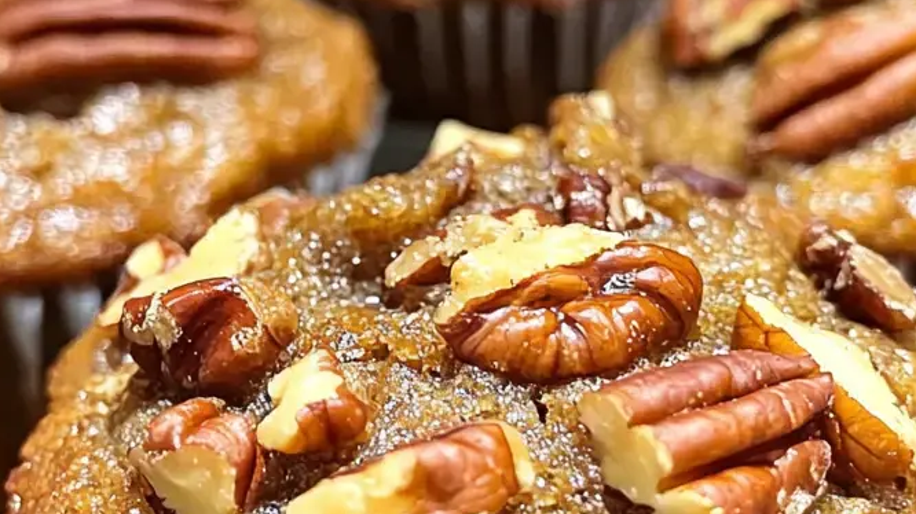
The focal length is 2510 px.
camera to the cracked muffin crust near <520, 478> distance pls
approx. 202 millimeters
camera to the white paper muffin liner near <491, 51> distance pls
approx. 308 millimeters
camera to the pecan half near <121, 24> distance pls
approx. 262 millimeters
